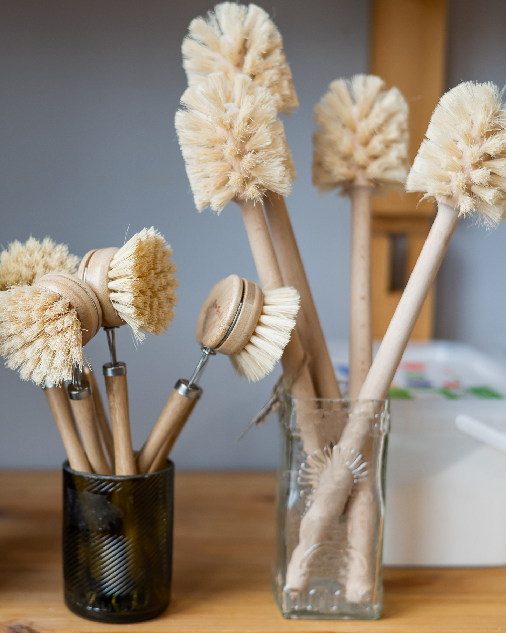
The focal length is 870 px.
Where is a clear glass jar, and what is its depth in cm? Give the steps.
Pixel: (331, 509)
Edges: (327, 619), (335, 401)
Span in pixels = sqrt((335 - 327)^2 + (619 - 401)^2) = 218 px
Physical span: about 13.8 cm
Distance from the camera = focal length * physical span / span in pixels = 870 * 13.8 / 218 = 55.1 cm
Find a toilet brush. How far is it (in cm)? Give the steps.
Pixel: (270, 71)
Edges: (226, 2), (331, 397)
Span in pixels = sqrt((331 - 226)^2 + (397 - 2)^2) = 409 px
Physical span: about 26.1 cm
Distance from the camera = focal length * physical span / span in pixels = 870 * 26.1 / 409 = 55.5 cm
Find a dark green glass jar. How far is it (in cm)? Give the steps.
Pixel: (117, 544)
Edges: (116, 622), (119, 476)
Span in pixels = sqrt((119 - 116)^2 + (622 - 476)^2) = 146 px
Physical span: about 9.0 cm
Distance from the camera = focal length * physical span / span in pixels = 870 * 9.0 / 146 = 53.6 cm
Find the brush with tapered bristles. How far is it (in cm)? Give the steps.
Pixel: (137, 306)
Edges: (117, 473), (138, 232)
Span in pixels = sqrt((138 - 117)^2 + (473 - 232)^2) = 242 px
Physical span: about 14.1 cm
Distance from the camera = focal length * physical span / span in pixels = 870 * 14.1 / 242 = 50.7 cm
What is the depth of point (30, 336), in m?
0.486
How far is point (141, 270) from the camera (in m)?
0.501
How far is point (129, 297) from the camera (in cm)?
49.5
